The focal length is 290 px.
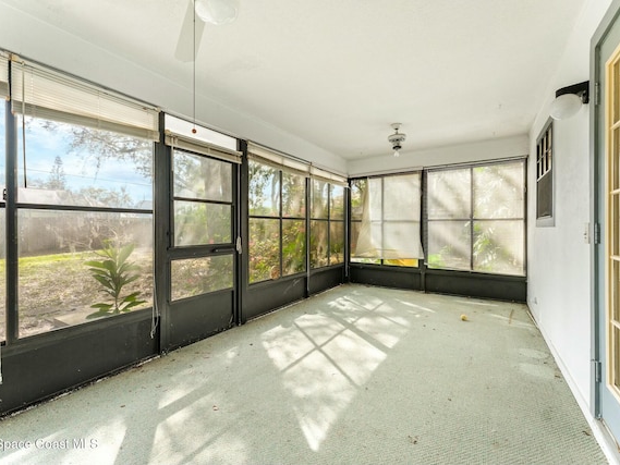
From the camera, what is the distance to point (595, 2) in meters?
1.77

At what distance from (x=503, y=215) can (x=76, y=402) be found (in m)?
5.69

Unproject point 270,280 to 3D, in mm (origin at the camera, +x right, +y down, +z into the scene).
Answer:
(-568, 681, 4036)

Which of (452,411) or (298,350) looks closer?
(452,411)

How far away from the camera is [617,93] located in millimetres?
1508

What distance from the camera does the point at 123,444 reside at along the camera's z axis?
1.53 m

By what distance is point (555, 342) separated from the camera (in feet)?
8.72

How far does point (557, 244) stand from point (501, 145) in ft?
8.93

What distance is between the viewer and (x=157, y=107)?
259 cm

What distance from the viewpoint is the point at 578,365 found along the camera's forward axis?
6.67ft

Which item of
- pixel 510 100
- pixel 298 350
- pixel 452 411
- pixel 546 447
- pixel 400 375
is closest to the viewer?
pixel 546 447

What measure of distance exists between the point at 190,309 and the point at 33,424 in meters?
1.38

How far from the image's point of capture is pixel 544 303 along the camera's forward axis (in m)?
3.21

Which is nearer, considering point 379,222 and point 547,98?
point 547,98

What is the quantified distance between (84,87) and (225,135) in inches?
55.7

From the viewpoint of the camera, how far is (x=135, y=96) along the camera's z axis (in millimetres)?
2438

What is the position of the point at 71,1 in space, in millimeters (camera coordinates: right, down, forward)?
(-1504, -1452, 1736)

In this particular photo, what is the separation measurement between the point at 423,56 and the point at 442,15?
460 millimetres

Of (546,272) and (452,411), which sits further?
(546,272)

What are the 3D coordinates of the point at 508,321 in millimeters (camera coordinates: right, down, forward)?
(2495, 1129, 3705)

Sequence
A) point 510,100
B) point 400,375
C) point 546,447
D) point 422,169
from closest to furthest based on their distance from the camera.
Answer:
point 546,447 → point 400,375 → point 510,100 → point 422,169

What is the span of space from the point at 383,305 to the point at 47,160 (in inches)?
165

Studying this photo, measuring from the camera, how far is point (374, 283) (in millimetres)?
5871
